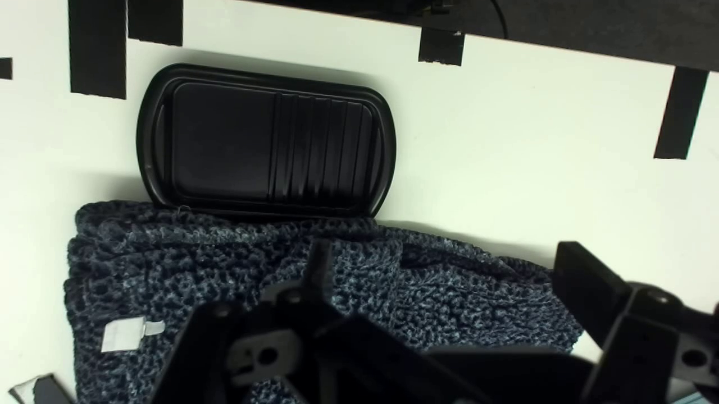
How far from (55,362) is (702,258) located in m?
0.861

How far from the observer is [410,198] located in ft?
1.623

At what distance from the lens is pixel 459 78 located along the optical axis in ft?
1.525

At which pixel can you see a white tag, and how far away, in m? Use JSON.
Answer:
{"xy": [123, 334], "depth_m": 0.381}

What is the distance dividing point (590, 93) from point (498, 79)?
0.121m

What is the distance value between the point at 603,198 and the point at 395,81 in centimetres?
31.9

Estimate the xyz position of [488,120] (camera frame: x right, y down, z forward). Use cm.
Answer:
(14.9, -9.7, 48.4)

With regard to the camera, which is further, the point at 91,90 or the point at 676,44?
the point at 676,44

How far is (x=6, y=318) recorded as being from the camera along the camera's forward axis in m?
0.457

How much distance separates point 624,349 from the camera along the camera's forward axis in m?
0.086

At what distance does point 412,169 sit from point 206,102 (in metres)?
0.236

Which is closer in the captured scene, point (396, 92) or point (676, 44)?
point (396, 92)

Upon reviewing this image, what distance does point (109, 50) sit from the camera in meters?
0.400

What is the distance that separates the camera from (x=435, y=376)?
0.075 m

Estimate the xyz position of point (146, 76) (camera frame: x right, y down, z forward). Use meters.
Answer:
(-0.215, -0.127, 0.412)

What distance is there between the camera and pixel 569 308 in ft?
0.480

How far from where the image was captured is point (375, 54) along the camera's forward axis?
44.2cm

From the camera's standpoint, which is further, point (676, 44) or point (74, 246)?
point (676, 44)
